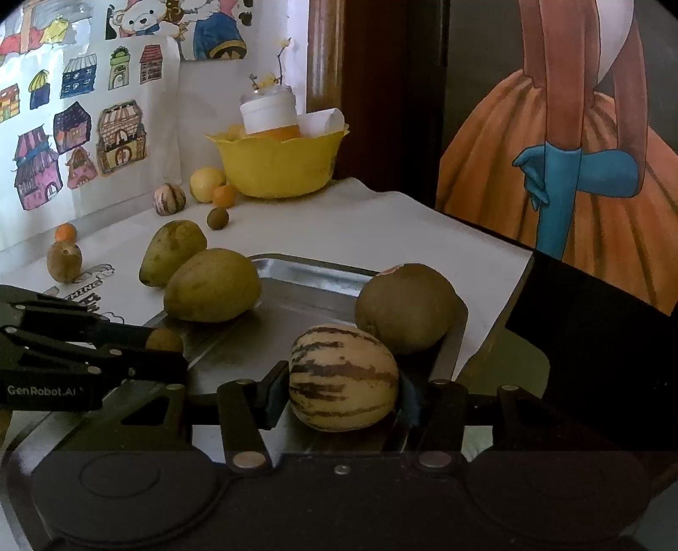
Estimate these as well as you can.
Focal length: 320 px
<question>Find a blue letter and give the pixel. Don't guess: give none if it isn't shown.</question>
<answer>none</answer>
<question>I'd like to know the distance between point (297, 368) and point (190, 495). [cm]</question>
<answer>7 cm.</answer>
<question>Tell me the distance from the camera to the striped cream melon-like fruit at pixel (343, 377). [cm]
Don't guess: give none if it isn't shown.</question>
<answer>11 cm.</answer>
